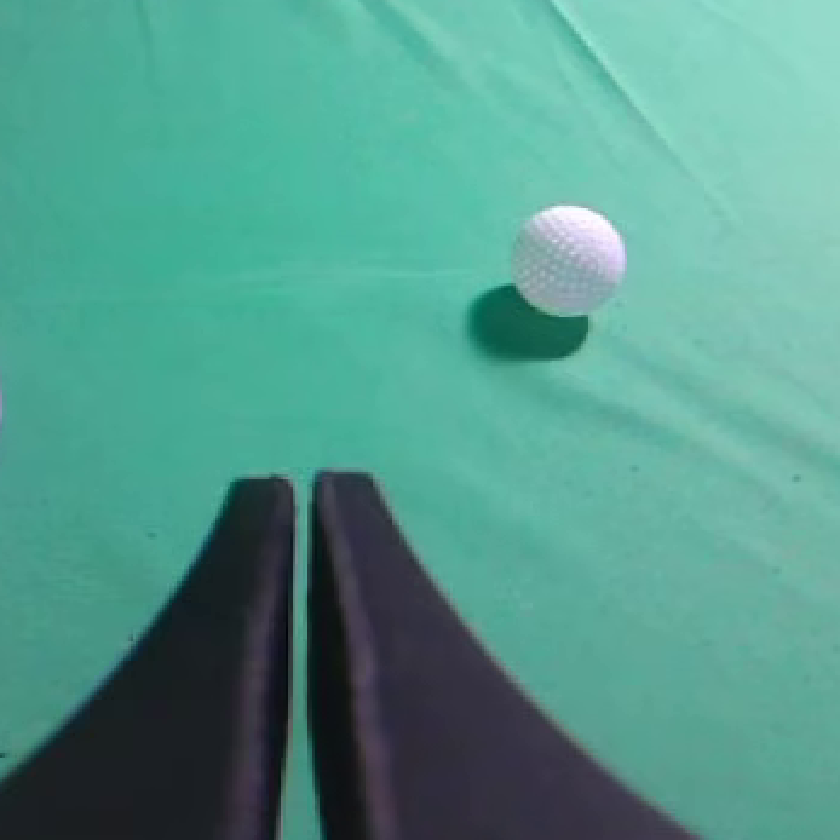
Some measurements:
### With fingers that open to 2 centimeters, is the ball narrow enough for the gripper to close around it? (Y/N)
N

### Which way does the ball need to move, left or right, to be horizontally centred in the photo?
left

